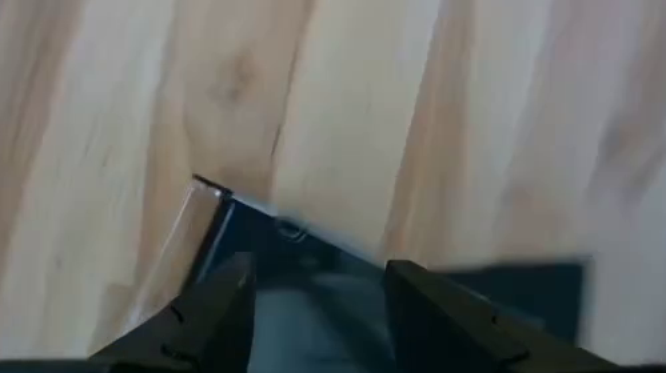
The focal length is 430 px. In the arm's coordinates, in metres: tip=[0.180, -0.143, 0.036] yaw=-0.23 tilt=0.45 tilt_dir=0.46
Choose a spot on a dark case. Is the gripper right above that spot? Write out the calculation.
Dark case: pixel (304, 285)
Spot straight below the gripper: (263, 242)
Offset right in the picture ~ 0.016 m
Offset up in the picture ~ -0.018 m
Picture right, in the arm's axes = (cos(yaw), sin(yaw)) = (cos(-0.23), sin(-0.23)) = (0.974, -0.228)
Picture up, in the arm's axes = (-sin(yaw), cos(yaw)) = (0.228, 0.974)
Move = offset right * picture right + offset up * picture up = 0.016 * (0.974, -0.228) + (-0.018) * (0.228, 0.974) = (0.011, -0.021) m
Target = tip + move = (0.180, -0.143) + (0.011, -0.021) = (0.191, -0.164) m
Length of the move = sqrt(0.011**2 + (-0.021)**2) = 0.024 m
Lined up (within 0.02 m)? 0.024 >= 0.02, so no
